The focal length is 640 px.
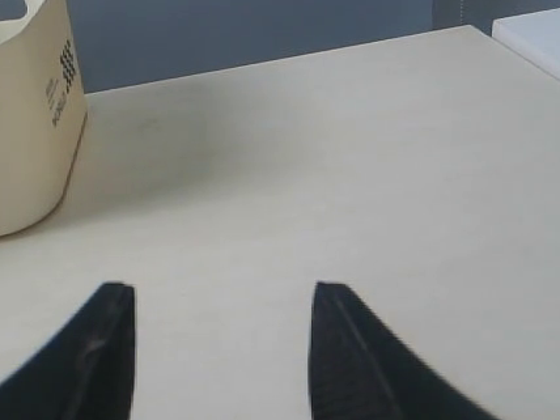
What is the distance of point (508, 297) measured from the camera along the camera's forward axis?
382mm

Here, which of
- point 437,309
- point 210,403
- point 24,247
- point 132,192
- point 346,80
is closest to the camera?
point 210,403

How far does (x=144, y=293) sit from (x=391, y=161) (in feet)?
0.713

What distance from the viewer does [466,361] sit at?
34.8 cm

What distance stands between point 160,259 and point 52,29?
8.13 inches

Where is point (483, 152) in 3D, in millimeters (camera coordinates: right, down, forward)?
(154, -45, 506)

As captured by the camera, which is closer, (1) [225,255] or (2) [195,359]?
(2) [195,359]

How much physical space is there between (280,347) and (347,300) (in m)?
0.259

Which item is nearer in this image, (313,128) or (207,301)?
(207,301)

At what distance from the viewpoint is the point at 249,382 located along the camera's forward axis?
346 millimetres

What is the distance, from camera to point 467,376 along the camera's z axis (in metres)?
0.341

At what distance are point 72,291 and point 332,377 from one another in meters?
0.339

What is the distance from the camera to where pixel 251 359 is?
14.12 inches

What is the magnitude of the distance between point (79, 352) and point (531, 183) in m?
0.430

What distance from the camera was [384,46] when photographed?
2.260ft

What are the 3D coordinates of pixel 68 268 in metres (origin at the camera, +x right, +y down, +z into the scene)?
(-0.142, 0.040, 0.431)

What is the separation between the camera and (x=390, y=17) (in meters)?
0.990

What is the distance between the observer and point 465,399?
8.5cm

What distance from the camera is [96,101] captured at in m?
0.642

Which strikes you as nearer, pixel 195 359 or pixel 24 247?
pixel 195 359

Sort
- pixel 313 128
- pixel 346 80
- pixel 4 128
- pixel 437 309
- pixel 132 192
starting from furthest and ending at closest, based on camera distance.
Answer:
pixel 346 80, pixel 313 128, pixel 132 192, pixel 4 128, pixel 437 309

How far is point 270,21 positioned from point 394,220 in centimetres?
59.2

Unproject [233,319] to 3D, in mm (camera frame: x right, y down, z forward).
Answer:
(-27, 64, 383)
